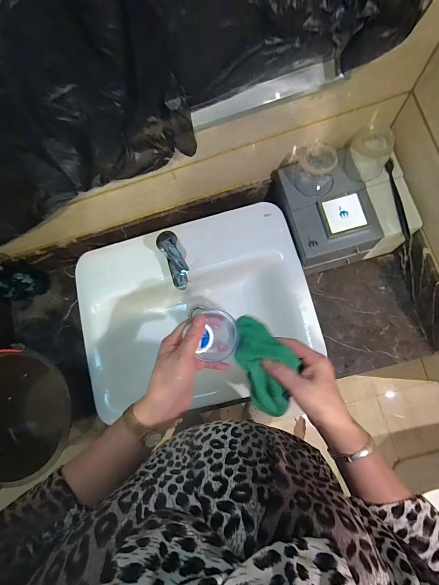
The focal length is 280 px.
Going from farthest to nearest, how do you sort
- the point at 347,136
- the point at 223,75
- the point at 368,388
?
the point at 368,388 > the point at 347,136 > the point at 223,75

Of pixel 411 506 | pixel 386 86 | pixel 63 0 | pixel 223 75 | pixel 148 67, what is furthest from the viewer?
pixel 386 86

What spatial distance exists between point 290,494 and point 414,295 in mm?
658

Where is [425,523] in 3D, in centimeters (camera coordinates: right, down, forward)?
(22.7, 25.8, 27.8)

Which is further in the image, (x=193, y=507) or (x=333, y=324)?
(x=333, y=324)

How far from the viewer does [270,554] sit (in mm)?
160

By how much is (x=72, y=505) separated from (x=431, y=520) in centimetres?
39.6

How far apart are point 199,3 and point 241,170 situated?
1.086 feet

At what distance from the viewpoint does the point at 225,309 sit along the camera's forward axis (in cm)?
78.6

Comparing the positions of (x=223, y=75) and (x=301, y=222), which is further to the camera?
(x=301, y=222)

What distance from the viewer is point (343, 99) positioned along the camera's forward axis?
59.6cm

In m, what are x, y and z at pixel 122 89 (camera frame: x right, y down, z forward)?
(-0.131, -0.264, 0.417)

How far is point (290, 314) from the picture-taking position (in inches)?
25.65

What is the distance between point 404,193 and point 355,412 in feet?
3.23

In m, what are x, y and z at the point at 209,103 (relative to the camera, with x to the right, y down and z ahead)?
(-0.017, -0.295, 0.501)

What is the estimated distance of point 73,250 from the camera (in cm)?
78.0

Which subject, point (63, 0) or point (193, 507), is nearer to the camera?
point (193, 507)

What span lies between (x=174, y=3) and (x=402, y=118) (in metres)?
0.52

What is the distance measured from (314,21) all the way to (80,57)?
0.29 meters

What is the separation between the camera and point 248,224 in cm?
72.1

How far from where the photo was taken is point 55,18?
1.141 feet

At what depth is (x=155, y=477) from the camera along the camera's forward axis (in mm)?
245

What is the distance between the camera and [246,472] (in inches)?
9.79
